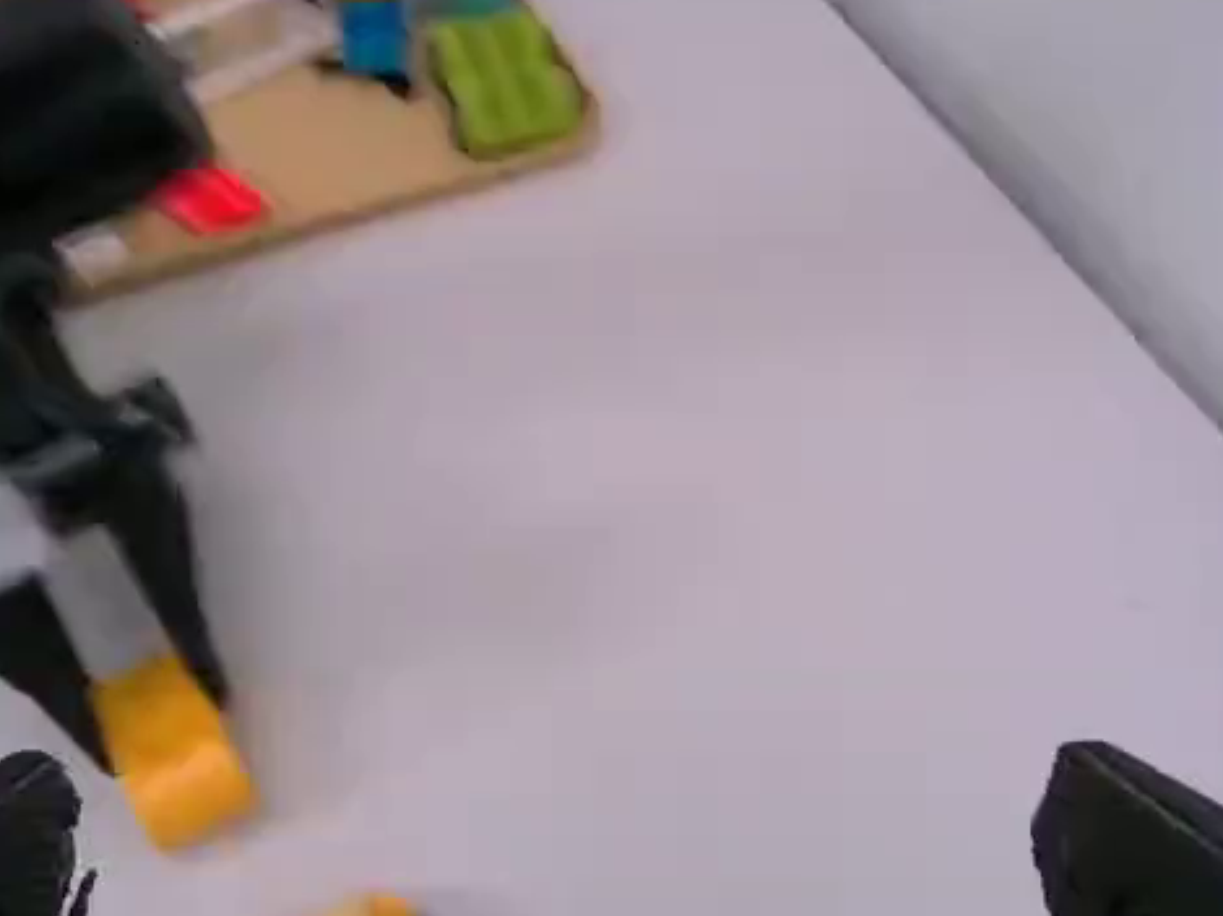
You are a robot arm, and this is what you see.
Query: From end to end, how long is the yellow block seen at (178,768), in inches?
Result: 2.2 in
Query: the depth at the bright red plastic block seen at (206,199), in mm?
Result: 473 mm
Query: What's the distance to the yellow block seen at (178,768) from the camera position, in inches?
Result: 12.0 in
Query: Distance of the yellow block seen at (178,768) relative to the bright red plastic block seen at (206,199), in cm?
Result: 27.3 cm
